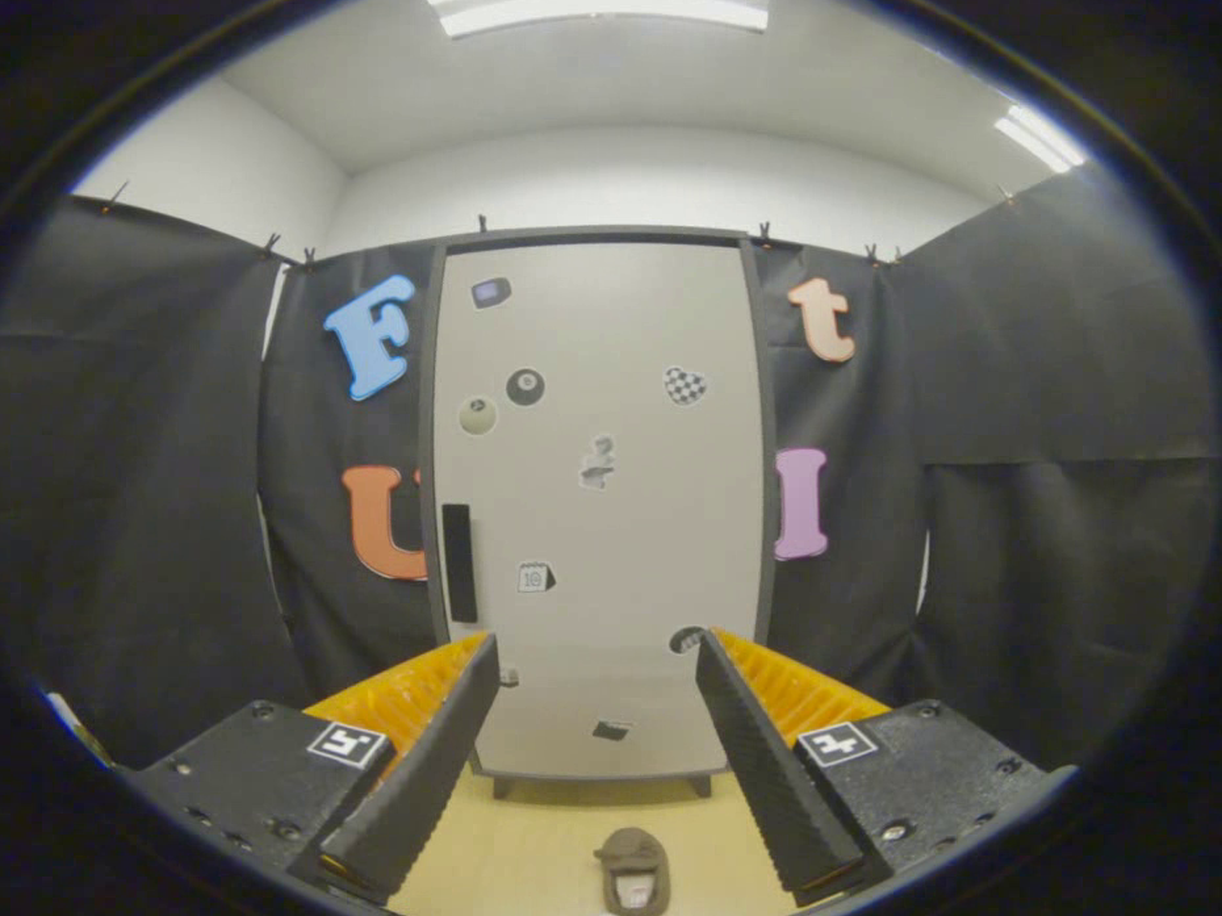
(1) Judging by the image, how wide do you think the shut cabinet seen at column 598, row 519 is? Measure in millimetres.
Solution: Maybe 364 millimetres.
(2) How far is the black handle seen at column 457, row 563 from where the picture was taken? Measure in millimetres.
Solution: The black handle seen at column 457, row 563 sits about 442 millimetres away.
(3) For this image, determine the depth of the shut cabinet seen at column 598, row 519. Measure in millimetres.
Solution: Approximately 451 millimetres.
(4) Could you tell me how far apart the shut cabinet seen at column 598, row 519 and the black handle seen at column 457, row 563 really are? Measure in millimetres.
Solution: Close to 161 millimetres.
